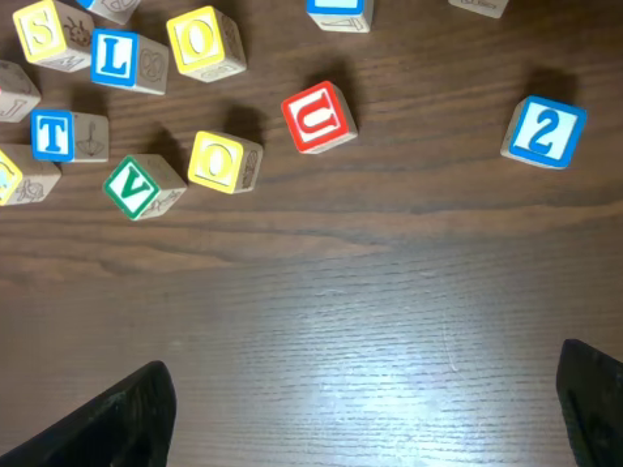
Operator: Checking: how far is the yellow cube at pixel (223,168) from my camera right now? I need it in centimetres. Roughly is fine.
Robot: about 24 centimetres
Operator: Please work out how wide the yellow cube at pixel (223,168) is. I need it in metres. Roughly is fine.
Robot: about 0.04 metres
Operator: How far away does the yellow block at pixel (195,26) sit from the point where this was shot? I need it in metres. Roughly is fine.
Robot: about 0.23 metres
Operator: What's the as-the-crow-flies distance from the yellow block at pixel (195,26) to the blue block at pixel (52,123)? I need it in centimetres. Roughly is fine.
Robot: about 11 centimetres
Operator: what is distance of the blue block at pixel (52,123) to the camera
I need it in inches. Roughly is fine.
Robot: about 10 inches
